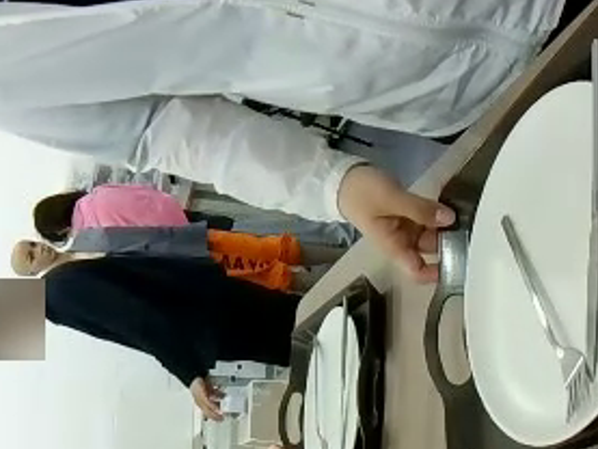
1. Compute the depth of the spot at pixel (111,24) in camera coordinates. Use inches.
24.3
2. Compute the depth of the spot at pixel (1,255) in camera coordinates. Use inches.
181.5
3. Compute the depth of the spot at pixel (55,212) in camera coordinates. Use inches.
158.3
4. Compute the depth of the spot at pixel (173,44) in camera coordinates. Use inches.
25.3
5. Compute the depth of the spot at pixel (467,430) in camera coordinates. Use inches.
25.4
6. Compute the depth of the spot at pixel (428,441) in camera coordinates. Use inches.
29.2
